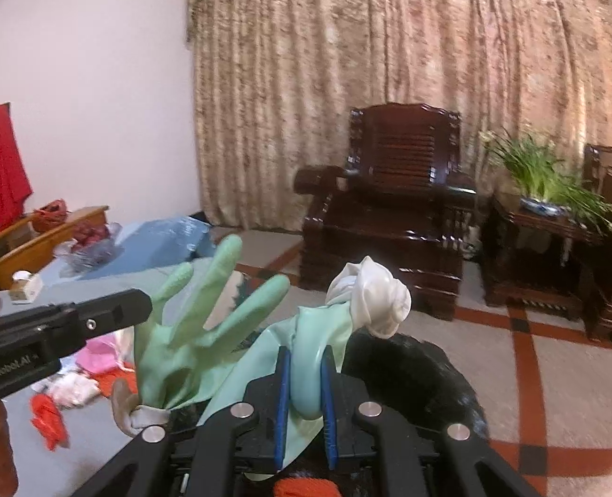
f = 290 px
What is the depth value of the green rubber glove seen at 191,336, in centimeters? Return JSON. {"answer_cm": 16.2}
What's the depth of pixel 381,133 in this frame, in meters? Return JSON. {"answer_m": 1.692}
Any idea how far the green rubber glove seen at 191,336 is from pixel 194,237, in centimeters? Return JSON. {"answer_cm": 103.2}
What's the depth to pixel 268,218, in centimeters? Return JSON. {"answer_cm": 249.1}
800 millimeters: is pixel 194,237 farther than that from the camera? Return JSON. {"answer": true}
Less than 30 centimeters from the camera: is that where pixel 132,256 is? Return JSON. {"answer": false}
